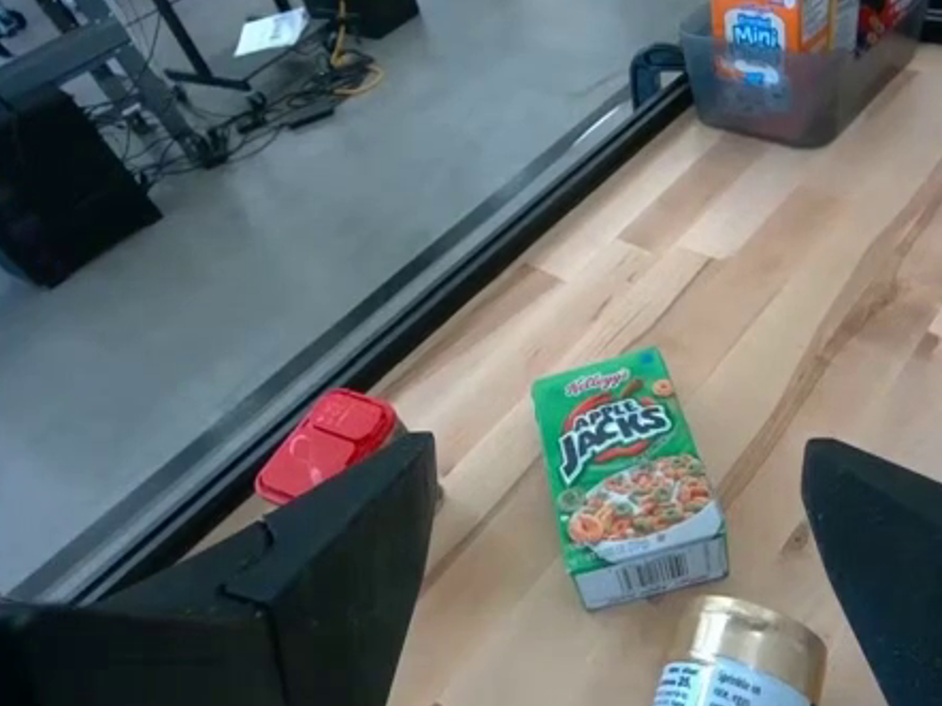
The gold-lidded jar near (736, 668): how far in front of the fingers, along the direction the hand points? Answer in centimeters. 10.1cm in the pointing direction.
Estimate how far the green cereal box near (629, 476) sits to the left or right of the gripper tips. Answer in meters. It comes to 0.024m to the right.
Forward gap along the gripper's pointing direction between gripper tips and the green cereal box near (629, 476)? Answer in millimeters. Roughly 197mm.
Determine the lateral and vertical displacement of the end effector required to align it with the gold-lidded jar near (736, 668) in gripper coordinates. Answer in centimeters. You'd move 5.5cm to the right and 14.4cm down.
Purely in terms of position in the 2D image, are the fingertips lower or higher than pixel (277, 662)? The fingertips are higher in the 2D image.
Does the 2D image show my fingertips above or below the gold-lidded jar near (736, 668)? In the 2D image, the fingertips are above the gold-lidded jar near (736, 668).
